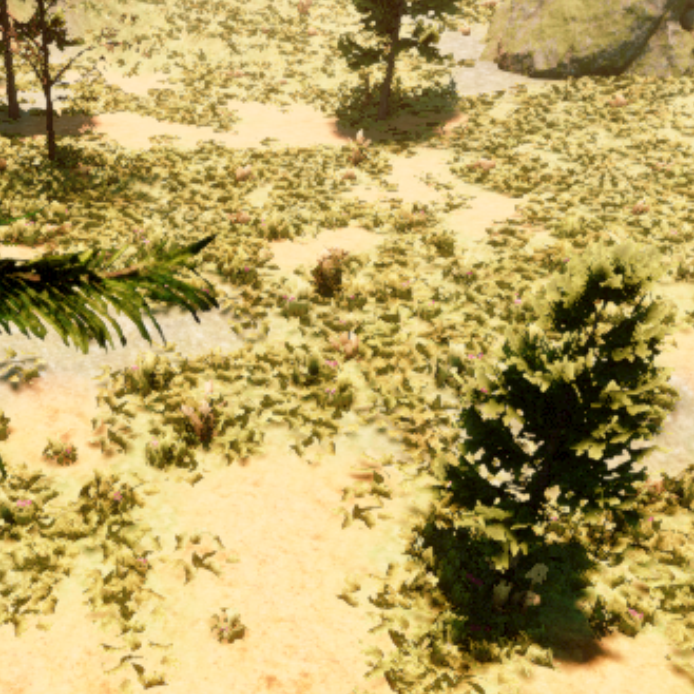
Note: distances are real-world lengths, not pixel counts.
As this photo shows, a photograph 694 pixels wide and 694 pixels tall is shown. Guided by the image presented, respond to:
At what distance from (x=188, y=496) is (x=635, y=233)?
363 inches

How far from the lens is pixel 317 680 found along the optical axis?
6.02 m

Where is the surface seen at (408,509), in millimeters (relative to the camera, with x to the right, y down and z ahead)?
(719, 2039, 8363)

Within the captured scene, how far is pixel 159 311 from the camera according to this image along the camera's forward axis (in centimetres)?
1100

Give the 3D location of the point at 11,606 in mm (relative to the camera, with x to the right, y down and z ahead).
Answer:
(-3499, 2696, 6253)

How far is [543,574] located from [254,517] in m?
3.29

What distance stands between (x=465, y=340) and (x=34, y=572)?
6.95 m

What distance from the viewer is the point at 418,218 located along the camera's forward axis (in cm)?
1395

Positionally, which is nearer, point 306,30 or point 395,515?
point 395,515

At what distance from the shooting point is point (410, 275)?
1248cm

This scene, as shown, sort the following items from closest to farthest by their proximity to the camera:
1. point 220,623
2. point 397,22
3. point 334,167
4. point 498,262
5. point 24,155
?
point 220,623 < point 498,262 < point 24,155 < point 334,167 < point 397,22

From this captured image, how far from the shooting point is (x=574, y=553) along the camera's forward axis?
7.77 meters

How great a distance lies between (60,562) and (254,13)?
23.8 metres

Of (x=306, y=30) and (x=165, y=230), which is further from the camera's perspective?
(x=306, y=30)

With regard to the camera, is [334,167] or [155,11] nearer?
[334,167]

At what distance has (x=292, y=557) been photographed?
7.48 meters

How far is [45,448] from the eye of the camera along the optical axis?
27.6 feet

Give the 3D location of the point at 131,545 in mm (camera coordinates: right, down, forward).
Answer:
(-2484, 2287, 7255)

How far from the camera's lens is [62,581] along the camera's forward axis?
6682 mm

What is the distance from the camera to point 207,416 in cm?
931

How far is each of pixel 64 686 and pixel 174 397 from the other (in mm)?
4718

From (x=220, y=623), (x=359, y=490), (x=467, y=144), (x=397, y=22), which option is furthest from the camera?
(x=397, y=22)

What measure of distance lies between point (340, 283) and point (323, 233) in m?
2.03
